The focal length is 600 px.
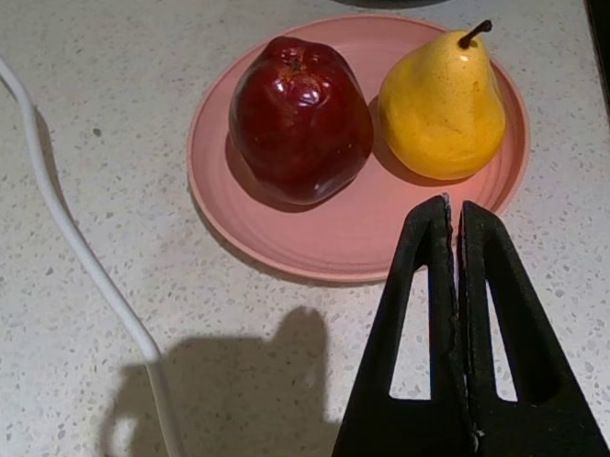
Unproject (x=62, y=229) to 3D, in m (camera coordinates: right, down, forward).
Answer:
(-0.137, 0.001, 0.365)

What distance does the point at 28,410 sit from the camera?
1.025 feet

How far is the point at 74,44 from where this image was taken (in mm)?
453

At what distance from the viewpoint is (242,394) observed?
298mm

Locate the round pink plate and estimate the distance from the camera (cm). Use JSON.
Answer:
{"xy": [350, 231], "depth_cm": 33.4}

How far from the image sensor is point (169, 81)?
42.0 centimetres

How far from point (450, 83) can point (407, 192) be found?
6.8 centimetres

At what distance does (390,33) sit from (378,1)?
0.05 meters

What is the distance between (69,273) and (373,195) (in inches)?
6.87

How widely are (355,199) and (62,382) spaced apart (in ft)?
0.59

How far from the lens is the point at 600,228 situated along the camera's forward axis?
30.7cm

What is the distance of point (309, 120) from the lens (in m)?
0.29

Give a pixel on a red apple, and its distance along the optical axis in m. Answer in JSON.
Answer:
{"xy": [299, 118], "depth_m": 0.287}

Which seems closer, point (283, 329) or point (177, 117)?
point (283, 329)

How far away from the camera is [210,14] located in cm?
45.0

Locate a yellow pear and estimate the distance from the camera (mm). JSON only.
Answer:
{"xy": [443, 105], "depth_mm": 308}

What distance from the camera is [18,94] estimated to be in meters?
0.43

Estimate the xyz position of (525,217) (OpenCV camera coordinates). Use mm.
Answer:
(122, -6, 319)

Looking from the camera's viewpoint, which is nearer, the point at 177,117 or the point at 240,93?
the point at 240,93

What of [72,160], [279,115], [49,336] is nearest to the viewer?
[279,115]
